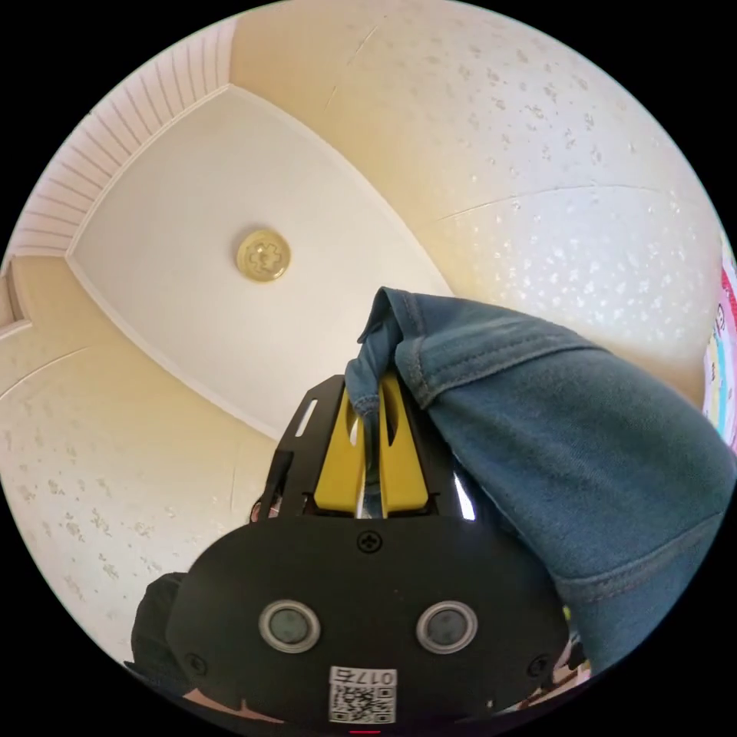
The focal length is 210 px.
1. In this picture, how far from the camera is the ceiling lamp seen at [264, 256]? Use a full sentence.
The camera sees the ceiling lamp seen at [264, 256] at a depth of 1.25 m.
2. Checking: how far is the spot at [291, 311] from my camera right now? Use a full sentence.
Relative to the camera, the spot at [291, 311] sits at a depth of 1.52 m.
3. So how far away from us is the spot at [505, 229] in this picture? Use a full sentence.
Seen from the camera, the spot at [505, 229] lies at a depth of 1.03 m.
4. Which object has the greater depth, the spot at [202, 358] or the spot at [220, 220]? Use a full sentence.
From the camera's viewpoint, the farther of the spot at [202, 358] and the spot at [220, 220] is the spot at [202, 358].
